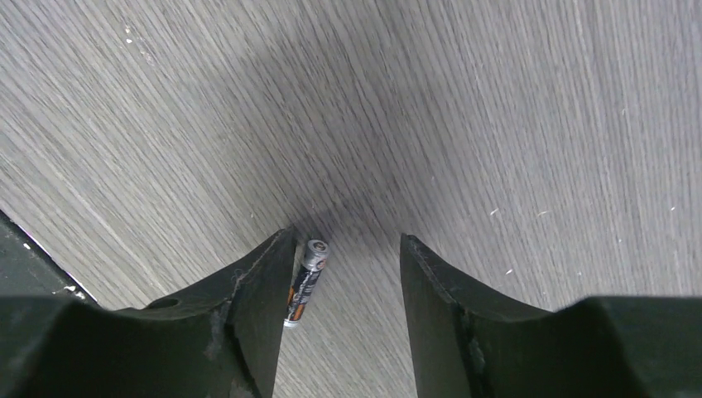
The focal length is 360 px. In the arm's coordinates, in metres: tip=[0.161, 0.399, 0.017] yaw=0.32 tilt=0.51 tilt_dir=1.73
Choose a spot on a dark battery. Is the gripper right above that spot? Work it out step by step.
Dark battery: pixel (313, 264)
Spot straight below the gripper: (344, 235)
Offset right in the image ≈ -0.014 m
Offset up in the image ≈ -0.011 m
Image right, in the arm's axes = (cos(yaw), sin(yaw)) = (cos(0.32), sin(0.32)) = (0.949, 0.315)
Image up, in the arm's axes = (-sin(yaw), cos(yaw)) = (-0.315, 0.949)
Move = offset right × image right + offset up × image up = -0.014 × (0.949, 0.315) + (-0.011) × (-0.315, 0.949) = (-0.010, -0.015) m
Goal = tip + move = (0.161, 0.399) + (-0.010, -0.015) = (0.151, 0.384) m
Length of the move = √((-0.010)² + (-0.015)²) = 0.018 m
Lined up (within 0.02 m)? 0.018 < 0.02, so yes
